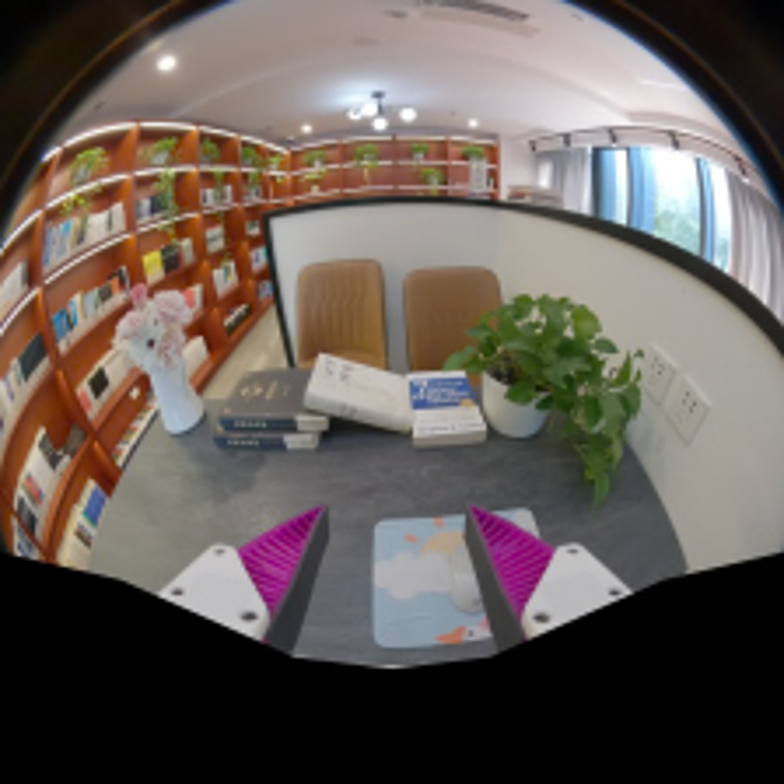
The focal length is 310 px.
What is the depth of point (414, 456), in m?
0.552
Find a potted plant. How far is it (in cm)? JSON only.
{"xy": [533, 358], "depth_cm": 37.6}
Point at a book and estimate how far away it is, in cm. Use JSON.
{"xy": [337, 386], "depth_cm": 58.4}
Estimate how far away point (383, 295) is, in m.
1.356
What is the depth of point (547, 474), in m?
0.493
